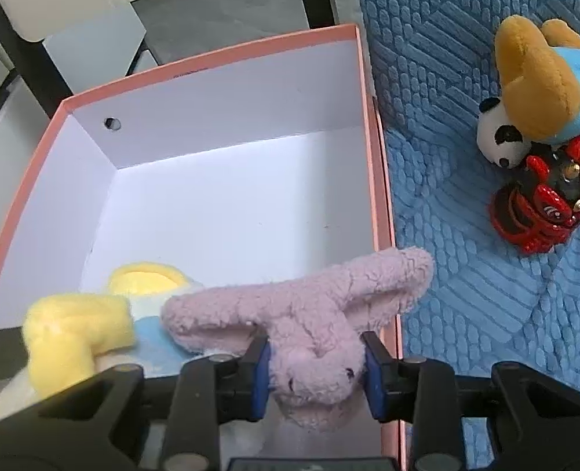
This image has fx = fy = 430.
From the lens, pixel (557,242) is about 10.9 in away.
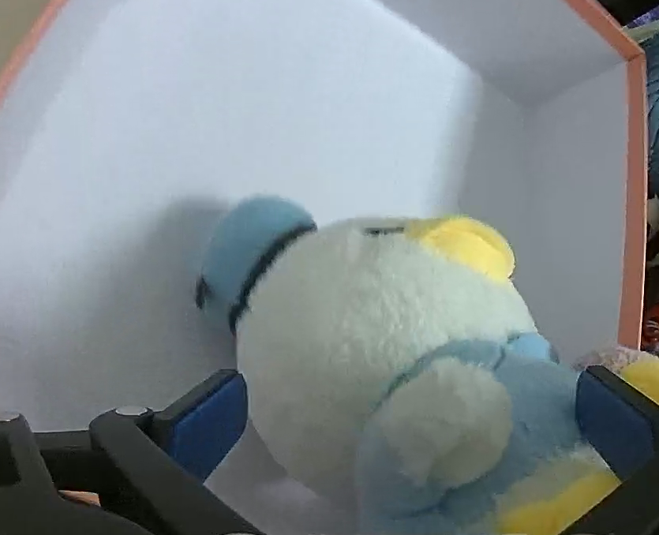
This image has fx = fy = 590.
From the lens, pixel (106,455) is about 3.4 in away.
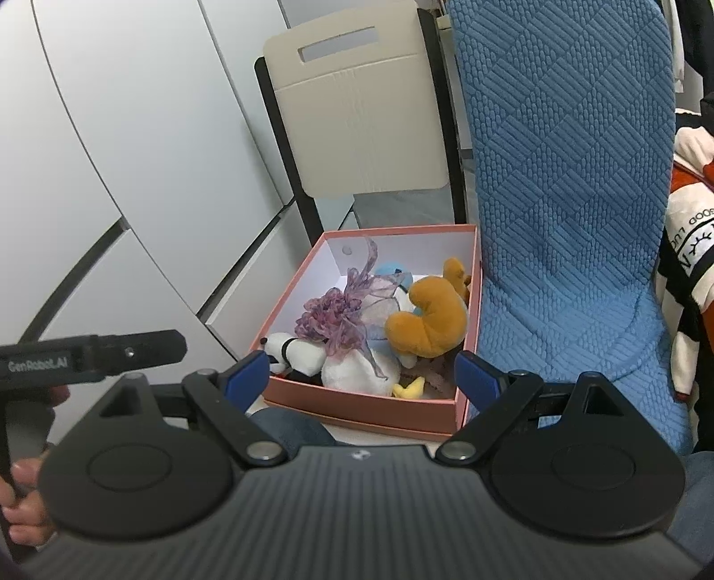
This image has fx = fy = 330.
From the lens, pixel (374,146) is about 21.1 in away.
